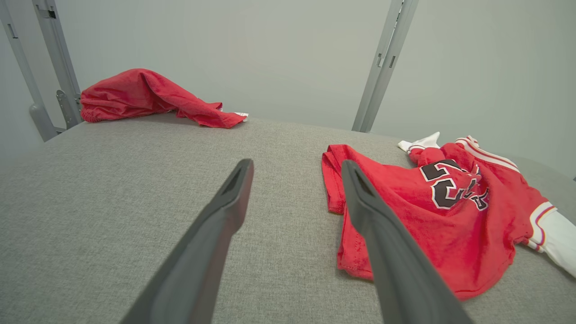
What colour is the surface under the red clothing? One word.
Grey
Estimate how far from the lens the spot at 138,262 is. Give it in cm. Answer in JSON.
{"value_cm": 18.2}
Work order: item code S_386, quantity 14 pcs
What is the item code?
S_386
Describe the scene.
Two red pieces of fabric lie on a grey surface, one at the back left and one on the right. The right one is a garment with white parts and black-and-white lettering. Two dark gripper fingers reach in from the bottom, and pale panels with metal posts stand behind.
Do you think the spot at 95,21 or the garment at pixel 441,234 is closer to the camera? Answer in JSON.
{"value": "garment at pixel 441,234"}
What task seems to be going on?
A gripper seems to be about to handle or fold red clothing.
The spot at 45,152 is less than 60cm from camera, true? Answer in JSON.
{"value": true}
